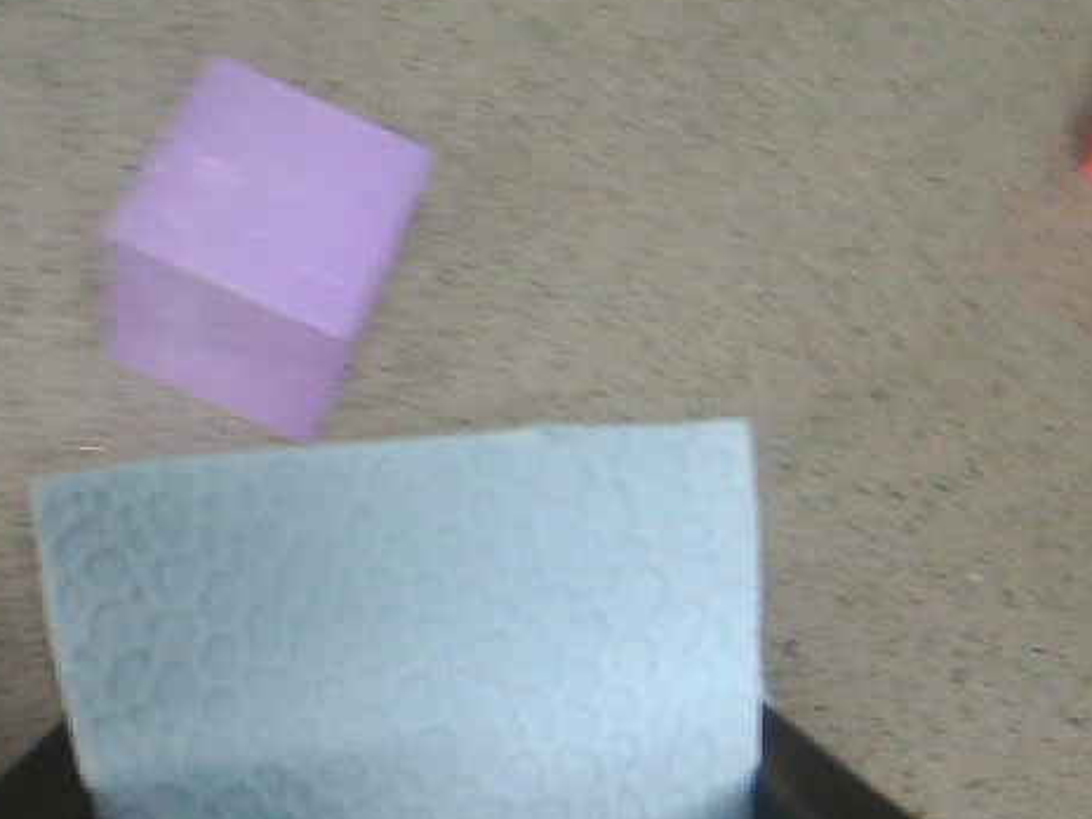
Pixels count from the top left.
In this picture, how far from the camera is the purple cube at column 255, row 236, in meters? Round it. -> 0.27
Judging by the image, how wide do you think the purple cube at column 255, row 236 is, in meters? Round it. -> 0.06
